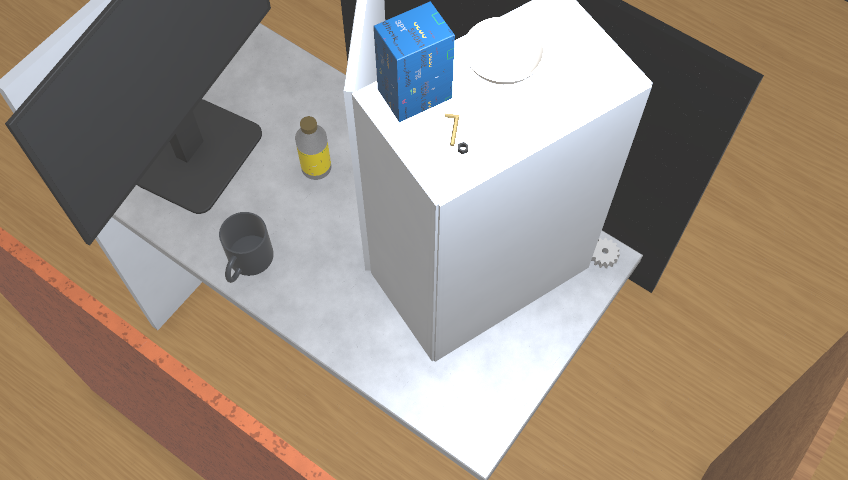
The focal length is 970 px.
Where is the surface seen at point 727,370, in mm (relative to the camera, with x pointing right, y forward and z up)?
(756, 2412, -325)

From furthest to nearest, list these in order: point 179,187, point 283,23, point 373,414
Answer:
point 283,23, point 373,414, point 179,187

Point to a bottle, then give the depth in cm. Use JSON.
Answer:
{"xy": [313, 149], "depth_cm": 173.5}

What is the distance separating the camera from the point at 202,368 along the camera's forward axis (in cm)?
241.3

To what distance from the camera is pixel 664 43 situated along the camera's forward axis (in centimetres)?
178.0

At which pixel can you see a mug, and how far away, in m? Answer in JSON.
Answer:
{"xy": [245, 239], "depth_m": 1.763}

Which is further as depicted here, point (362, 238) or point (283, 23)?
point (283, 23)

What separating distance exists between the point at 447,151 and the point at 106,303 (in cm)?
155.8

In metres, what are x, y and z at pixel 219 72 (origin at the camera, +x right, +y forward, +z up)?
(-0.375, 1.776, 0.307)

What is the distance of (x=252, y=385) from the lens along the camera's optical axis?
94.20 inches

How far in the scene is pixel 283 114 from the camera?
1.90 meters

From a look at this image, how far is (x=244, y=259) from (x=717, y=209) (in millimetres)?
1460

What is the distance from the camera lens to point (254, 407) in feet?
7.76

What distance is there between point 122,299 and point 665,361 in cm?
139.2

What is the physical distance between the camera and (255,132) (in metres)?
1.86

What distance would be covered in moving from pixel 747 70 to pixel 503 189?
0.71 metres

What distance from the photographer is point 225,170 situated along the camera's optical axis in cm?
182.4

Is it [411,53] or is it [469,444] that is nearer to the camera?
[411,53]

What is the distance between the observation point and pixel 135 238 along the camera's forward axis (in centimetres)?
213.1
